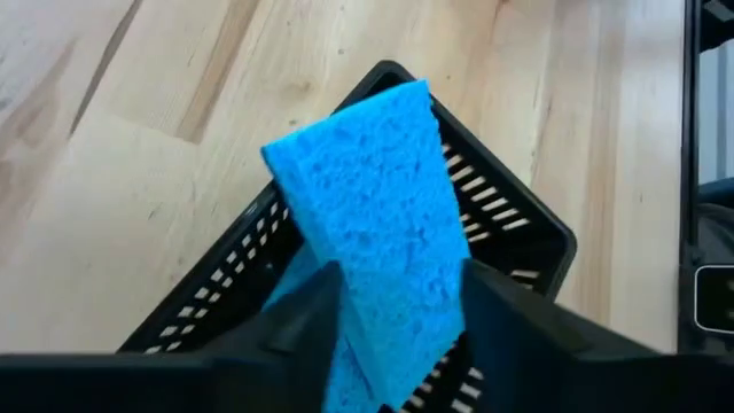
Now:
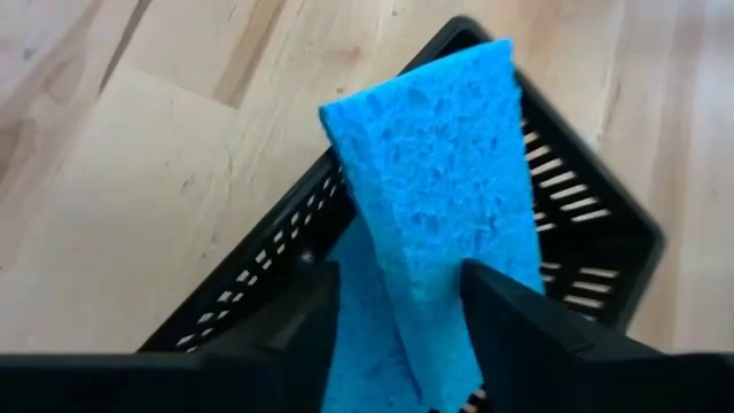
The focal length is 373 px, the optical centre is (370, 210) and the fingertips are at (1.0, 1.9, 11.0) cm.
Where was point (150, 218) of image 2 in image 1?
[121, 244]
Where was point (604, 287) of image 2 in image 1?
[529, 286]
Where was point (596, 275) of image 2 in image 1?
[523, 276]
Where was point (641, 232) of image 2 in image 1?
[558, 236]
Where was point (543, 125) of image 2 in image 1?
[464, 149]
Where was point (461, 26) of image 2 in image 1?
[386, 69]
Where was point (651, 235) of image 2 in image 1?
[566, 239]
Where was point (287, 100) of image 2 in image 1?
[244, 133]
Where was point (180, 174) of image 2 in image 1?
[147, 204]
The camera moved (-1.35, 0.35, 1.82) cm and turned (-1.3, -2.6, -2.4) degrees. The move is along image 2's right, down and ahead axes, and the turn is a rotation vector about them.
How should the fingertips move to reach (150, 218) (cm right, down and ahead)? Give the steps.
Match in image 1: (121, 244)
Lens distortion: small
Corrected for the turn = (121, 244) rotated by (1.3, 2.6, 2.4) degrees = (144, 225)
Shift in y = 225 - 218 = 7 px, too small to triangulate
Depth ≈ 12.3 cm
Right of the camera = (x - centre x) × depth / focal length = (150 - 370) × 12.3 / 373 = -7.3 cm
Down from the camera = (y - centre y) × depth / focal length = (218 - 210) × 12.3 / 373 = 0.3 cm
Offset = (right, down, depth) - fingertips = (-7.3, 0.3, 12.3) - (1.0, 1.9, 11.0) = (-8.3, -1.6, 1.3) cm
Would closing now pinch that exact spot? no
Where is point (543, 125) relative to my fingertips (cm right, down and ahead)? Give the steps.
Match in image 1: (464, 149)
Lens distortion: small
Corrected for the turn = (464, 149) rotated by (1.3, 2.6, 2.4) degrees = (485, 144)
Shift in x = 485 - 543 = -58 px
Pixels from centre = 485 - 370 = 115 px
Depth = (focal length × move right - pixels from centre × move ahead) / shift = (373 × (-1.35) - 115 × 1.82) / (-58) = (-503.55 - 209.3) / (-58) = -712.85 / (-58) = 12.3 cm
Right of the camera = (x - centre x) × depth / focal length = (543 - 370) × 12.3 / 373 = 5.7 cm
Down from the camera = (y - centre y) × depth / focal length = (125 - 210) × 12.3 / 373 = -2.8 cm
Offset = (right, down, depth) - fingertips = (5.7, -2.8, 12.3) - (1.0, 1.9, 11.0) = (4.7, -4.7, 1.3) cm
Would closing now pinch that exact spot? no
